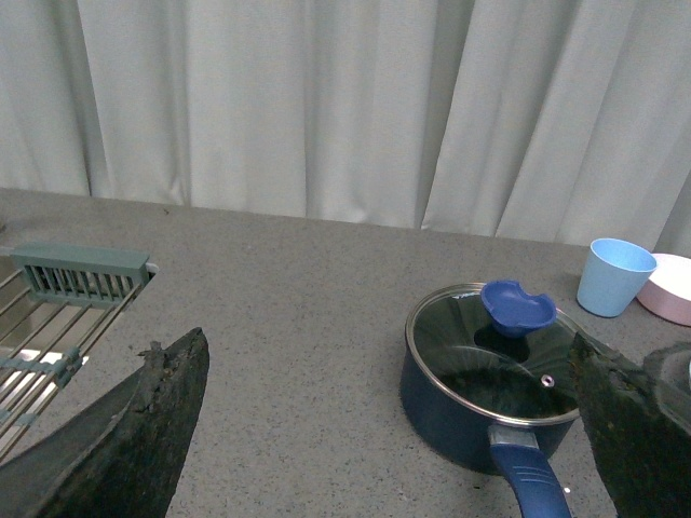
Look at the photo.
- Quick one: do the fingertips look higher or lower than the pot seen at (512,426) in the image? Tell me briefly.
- In the image, the fingertips appear higher than the pot seen at (512,426).
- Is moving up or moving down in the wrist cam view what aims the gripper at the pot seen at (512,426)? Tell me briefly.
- In the picture, down.
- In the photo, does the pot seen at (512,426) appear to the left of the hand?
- no
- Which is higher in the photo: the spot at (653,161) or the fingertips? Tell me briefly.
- In the photo, the spot at (653,161) appears higher than the fingertips.
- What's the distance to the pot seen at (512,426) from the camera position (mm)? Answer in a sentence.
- It's 313 mm away.
